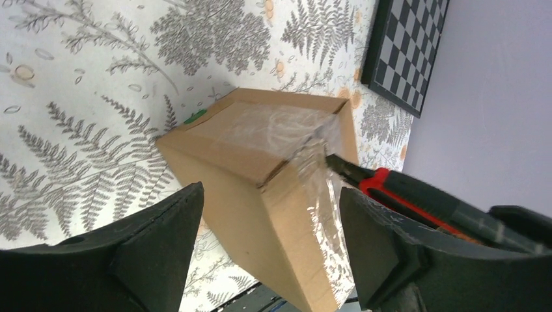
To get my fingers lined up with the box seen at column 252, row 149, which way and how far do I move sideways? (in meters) 0.013 m to the left
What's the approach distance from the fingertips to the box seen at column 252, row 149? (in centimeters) About 2.8 cm
